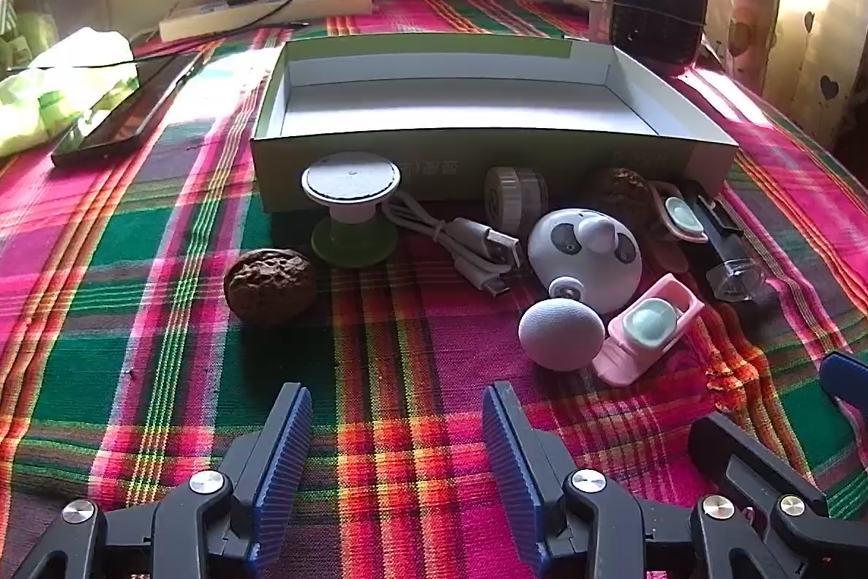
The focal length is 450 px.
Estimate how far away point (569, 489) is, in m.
0.073
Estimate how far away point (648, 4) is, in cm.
30.2
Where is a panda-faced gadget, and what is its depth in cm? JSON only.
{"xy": [585, 256], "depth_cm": 14.7}
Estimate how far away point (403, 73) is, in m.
0.285
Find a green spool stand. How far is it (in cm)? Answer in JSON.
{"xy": [351, 216], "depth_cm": 15.6}
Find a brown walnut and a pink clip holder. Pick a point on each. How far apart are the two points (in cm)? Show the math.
Brown walnut: at (271, 285), depth ≈ 13.1 cm
Pink clip holder: at (649, 329), depth ≈ 11.8 cm
Difference in the image plane ≈ 11.3 cm
Depth difference = 13.1 − 11.8 = 1.3 cm
Straight-line distance = √(difference in the image plane² + depth difference²) = √(11.3² + 1.3²) = 11.4 cm
